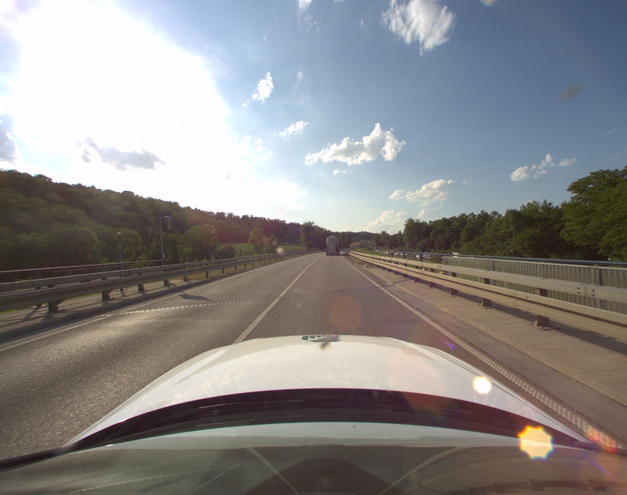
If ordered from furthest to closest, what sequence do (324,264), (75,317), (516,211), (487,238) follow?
(487,238) → (516,211) → (324,264) → (75,317)

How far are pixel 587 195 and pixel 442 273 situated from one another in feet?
175

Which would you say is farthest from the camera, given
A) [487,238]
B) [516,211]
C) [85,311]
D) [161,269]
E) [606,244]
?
[487,238]

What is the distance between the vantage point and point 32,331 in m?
4.55

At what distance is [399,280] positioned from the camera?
33.1 feet

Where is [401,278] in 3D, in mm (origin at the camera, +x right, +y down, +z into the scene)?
(3756, 1415, 10553)

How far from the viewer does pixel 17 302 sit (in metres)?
4.81

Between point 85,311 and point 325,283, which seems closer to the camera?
point 85,311

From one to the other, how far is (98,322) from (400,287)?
8643mm

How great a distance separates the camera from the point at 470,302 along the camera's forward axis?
227 inches

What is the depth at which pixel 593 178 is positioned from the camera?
39.0 m

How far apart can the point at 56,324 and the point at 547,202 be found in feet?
263

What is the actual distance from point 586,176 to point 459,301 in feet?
184

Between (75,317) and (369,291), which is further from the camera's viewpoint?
(369,291)

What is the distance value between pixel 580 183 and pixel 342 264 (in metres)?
49.2

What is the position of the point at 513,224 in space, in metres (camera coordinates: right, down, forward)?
(47.67, -5.23, 57.10)

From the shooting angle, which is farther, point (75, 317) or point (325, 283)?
point (325, 283)

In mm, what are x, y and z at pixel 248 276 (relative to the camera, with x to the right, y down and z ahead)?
(-3976, 1692, 13378)

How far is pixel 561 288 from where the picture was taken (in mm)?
3540

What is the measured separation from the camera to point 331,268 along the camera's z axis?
57.6 ft

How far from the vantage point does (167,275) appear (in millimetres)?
9452

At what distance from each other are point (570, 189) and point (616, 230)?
1493 cm

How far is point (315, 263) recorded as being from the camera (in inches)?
941
